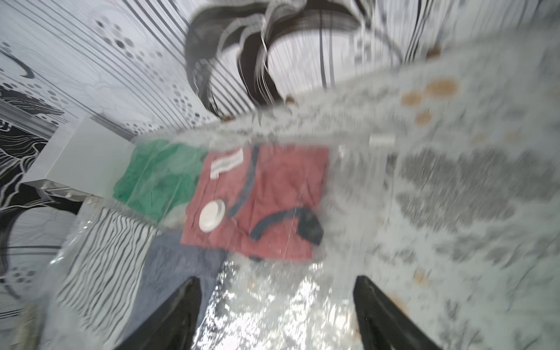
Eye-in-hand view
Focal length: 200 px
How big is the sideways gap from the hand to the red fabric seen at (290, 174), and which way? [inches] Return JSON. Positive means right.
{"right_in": 0.8}
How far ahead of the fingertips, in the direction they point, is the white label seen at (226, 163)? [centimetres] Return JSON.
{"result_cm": 29.5}
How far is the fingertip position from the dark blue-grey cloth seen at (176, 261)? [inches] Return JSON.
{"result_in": 14.3}
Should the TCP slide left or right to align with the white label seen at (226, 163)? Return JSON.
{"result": "left"}
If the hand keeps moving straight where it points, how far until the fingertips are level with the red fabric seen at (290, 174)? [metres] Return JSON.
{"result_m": 0.221}
